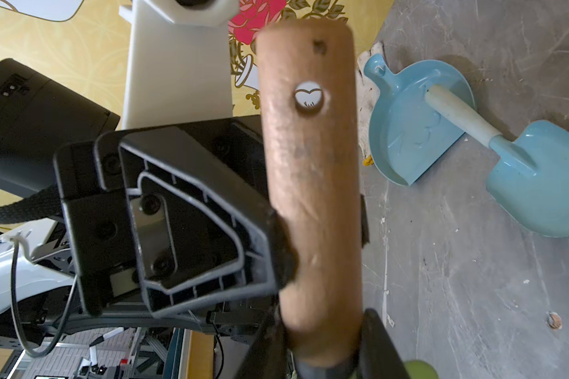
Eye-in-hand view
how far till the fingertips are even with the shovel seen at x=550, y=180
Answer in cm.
14.8

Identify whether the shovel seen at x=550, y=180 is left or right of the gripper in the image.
right

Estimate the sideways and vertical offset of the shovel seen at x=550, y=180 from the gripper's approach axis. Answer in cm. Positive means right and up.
[18.4, -4.3]

